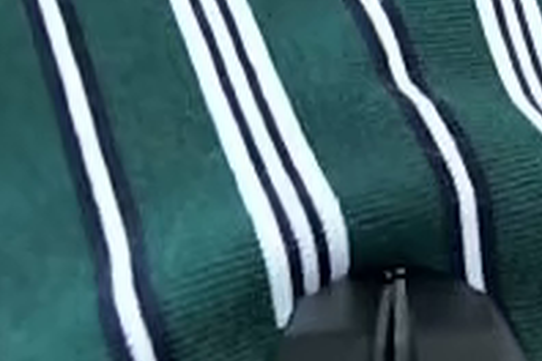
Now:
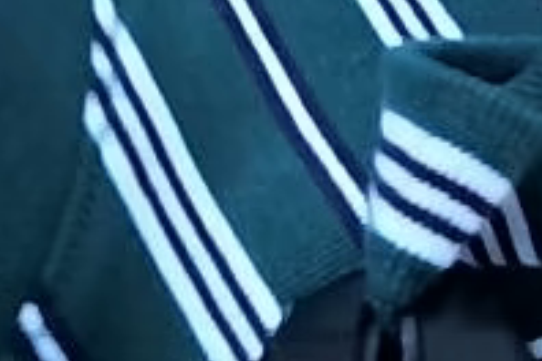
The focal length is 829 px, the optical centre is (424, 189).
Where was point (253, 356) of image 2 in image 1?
moved
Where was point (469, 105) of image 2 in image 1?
moved
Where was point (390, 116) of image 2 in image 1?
moved
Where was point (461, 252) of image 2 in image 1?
moved
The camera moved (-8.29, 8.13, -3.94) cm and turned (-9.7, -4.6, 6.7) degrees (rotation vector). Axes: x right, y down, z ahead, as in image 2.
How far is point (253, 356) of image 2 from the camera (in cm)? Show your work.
Match in image 1: it moved, so can't triangulate
Estimated depth: about 9.6 cm
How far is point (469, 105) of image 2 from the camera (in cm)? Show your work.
Match in image 1: it moved, so can't triangulate
Estimated depth: about 8.1 cm
